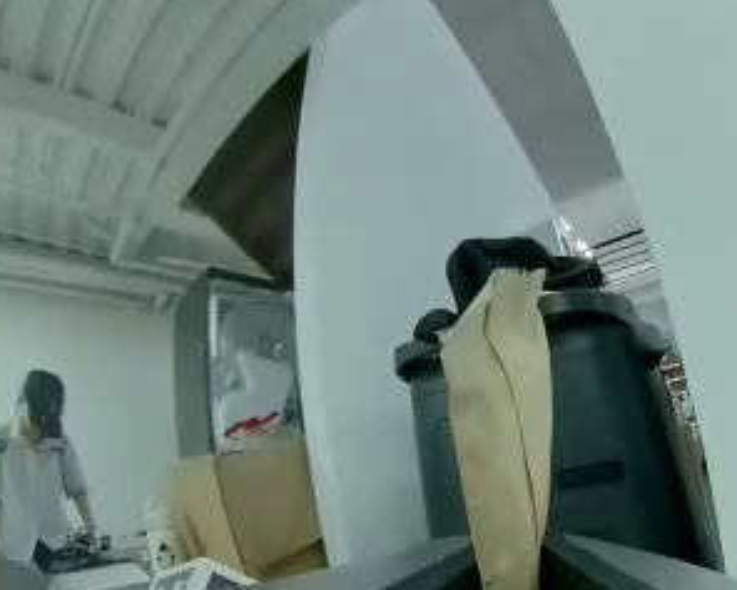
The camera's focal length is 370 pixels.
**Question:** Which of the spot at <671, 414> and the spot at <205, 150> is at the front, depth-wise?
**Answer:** The spot at <671, 414>

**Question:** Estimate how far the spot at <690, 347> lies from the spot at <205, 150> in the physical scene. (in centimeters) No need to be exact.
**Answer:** About 221 centimeters

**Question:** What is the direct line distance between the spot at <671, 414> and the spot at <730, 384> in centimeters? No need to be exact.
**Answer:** About 49 centimeters

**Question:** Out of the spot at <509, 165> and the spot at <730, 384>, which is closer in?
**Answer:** The spot at <730, 384>

